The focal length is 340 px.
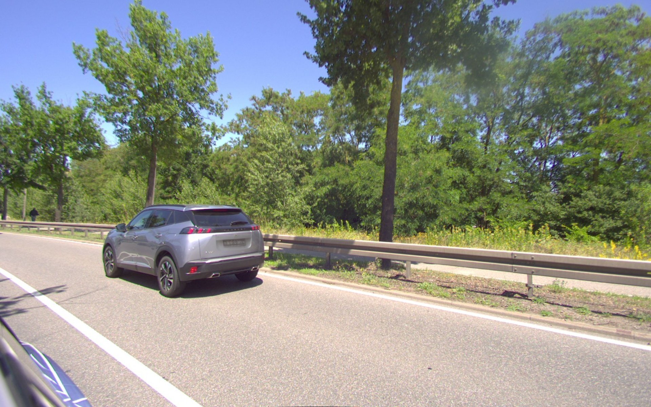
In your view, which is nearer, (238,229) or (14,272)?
(238,229)

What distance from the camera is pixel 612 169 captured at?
14898 mm

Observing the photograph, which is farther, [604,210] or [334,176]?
[334,176]

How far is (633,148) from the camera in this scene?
13.0 meters

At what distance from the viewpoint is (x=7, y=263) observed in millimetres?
9370

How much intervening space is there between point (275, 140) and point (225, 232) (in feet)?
54.9

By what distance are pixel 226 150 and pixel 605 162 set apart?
1117 inches

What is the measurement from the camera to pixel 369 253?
258 inches

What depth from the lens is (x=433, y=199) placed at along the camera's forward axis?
50.2 feet

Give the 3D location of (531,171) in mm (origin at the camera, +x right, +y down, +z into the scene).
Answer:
(11618, -1675, 18641)

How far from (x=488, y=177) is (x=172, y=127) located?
50.9 ft

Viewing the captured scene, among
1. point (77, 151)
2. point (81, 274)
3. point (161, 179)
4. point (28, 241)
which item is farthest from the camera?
point (161, 179)

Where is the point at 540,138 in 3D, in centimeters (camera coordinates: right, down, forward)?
(1504, -423, 2316)

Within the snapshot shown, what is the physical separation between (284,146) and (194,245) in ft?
51.3

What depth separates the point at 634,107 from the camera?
16094 millimetres

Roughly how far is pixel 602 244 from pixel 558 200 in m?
5.00

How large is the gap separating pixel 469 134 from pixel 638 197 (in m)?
7.25

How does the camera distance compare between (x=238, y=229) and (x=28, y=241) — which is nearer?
(x=238, y=229)

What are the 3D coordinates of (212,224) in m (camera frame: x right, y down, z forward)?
(-1.59, 0.31, 4.97)

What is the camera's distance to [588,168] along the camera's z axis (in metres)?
15.0

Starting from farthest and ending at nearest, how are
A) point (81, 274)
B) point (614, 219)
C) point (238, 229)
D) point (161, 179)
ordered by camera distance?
point (161, 179) > point (614, 219) > point (81, 274) > point (238, 229)

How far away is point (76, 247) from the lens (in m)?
13.5

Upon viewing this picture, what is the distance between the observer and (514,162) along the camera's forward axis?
663 inches
